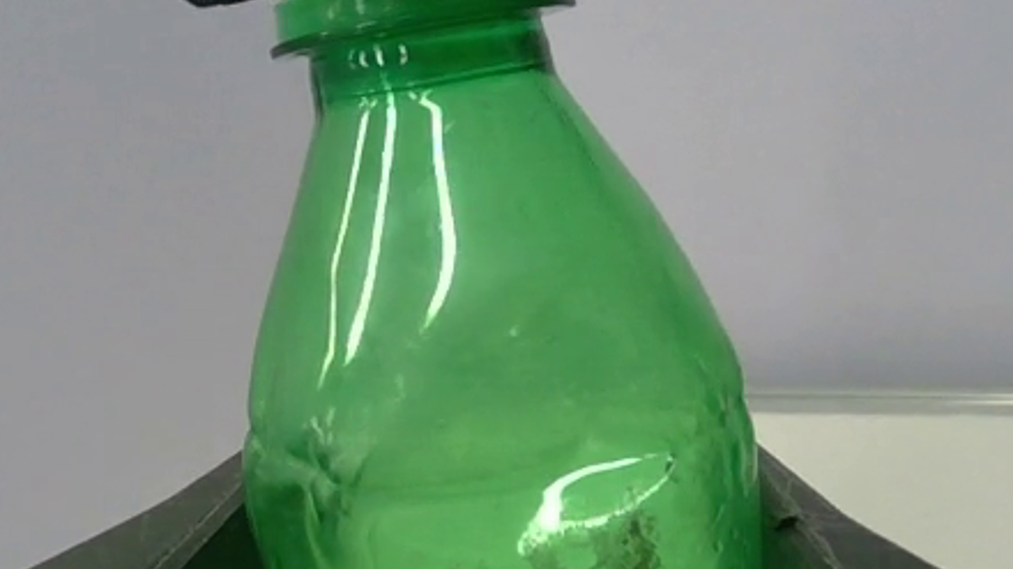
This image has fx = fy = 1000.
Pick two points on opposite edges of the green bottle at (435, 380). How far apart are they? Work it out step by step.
Physical span: about 5.1 cm
Opposite edges: (252, 386), (740, 372)
Span in pixels = sqrt((740 - 252)^2 + (386 - 372)^2) = 488 px
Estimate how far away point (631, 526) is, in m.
0.093
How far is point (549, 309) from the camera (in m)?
0.094
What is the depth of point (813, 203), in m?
0.838
